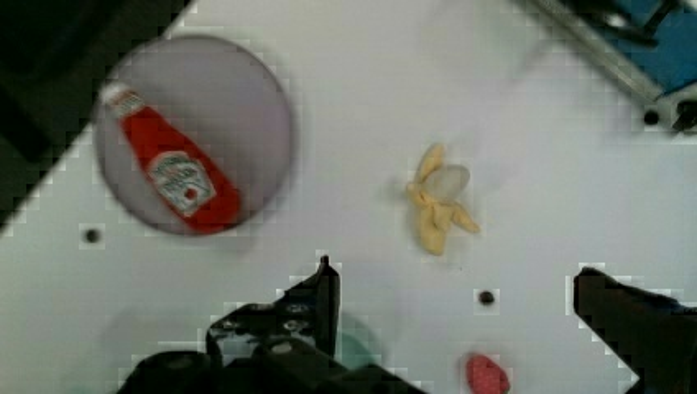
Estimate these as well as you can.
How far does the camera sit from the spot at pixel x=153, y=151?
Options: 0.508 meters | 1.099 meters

0.508 meters

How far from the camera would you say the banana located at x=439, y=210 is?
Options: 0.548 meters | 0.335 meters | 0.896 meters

0.548 meters

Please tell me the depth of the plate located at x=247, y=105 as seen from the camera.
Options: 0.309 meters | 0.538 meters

0.538 meters

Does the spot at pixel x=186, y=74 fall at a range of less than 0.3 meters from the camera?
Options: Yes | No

No

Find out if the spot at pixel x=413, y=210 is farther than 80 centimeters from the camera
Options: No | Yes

No

